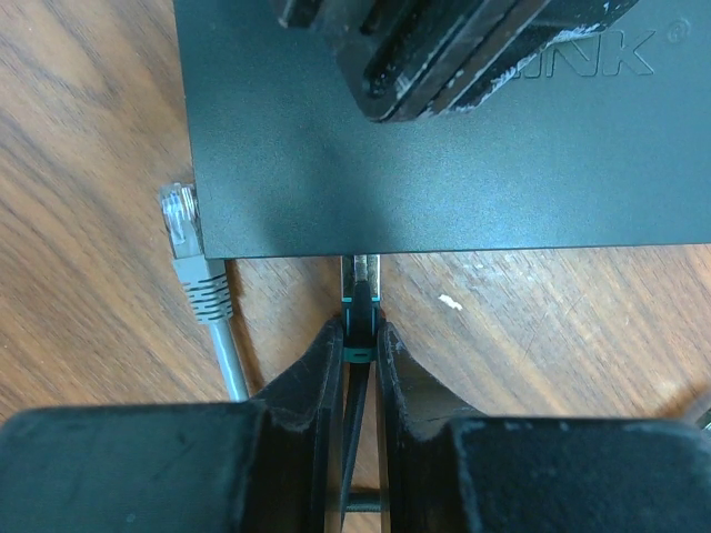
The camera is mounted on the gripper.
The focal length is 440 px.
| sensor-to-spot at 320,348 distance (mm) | 115 |
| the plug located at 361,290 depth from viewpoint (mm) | 134 |
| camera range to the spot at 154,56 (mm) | 128 |
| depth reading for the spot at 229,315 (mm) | 143 |
